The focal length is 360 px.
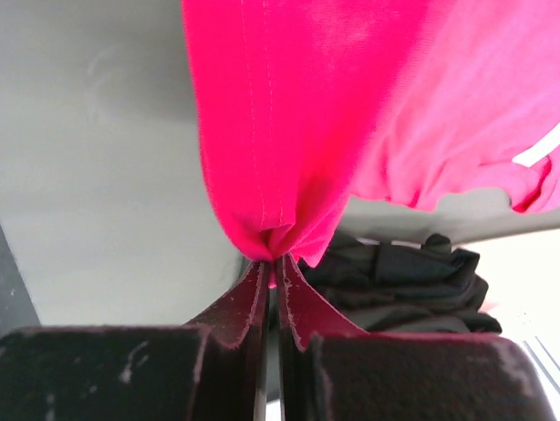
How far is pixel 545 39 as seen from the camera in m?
0.199

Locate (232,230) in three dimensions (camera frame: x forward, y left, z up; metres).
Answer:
(0.140, 0.019, -0.008)

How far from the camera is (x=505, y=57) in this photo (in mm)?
200

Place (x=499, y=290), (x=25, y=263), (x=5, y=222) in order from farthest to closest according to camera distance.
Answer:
(x=499, y=290) > (x=25, y=263) > (x=5, y=222)

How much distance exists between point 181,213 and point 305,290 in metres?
0.141

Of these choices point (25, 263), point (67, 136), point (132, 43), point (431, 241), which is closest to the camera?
point (132, 43)

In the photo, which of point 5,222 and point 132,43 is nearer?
point 132,43

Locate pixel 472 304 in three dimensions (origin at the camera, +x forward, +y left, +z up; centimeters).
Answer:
(33.1, -18.1, -8.8)

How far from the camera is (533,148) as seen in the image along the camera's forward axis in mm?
282

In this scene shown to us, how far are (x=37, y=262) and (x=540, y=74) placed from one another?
0.331m

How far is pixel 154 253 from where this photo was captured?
0.243 meters

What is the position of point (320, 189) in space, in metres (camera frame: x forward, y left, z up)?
(0.141, -0.016, 0.008)

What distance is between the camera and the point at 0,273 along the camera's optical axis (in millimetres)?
213

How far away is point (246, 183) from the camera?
0.131 metres

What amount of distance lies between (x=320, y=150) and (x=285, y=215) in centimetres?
2.9

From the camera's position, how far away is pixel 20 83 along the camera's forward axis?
0.137 metres

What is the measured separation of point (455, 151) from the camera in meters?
0.250

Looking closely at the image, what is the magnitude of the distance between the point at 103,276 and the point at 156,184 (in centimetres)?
9.3

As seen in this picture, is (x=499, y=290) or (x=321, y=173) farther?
(x=499, y=290)

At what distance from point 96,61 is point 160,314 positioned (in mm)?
232

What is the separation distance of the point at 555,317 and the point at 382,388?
0.713 meters

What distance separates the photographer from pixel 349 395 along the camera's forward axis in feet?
0.098

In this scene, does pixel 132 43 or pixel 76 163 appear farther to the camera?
pixel 76 163
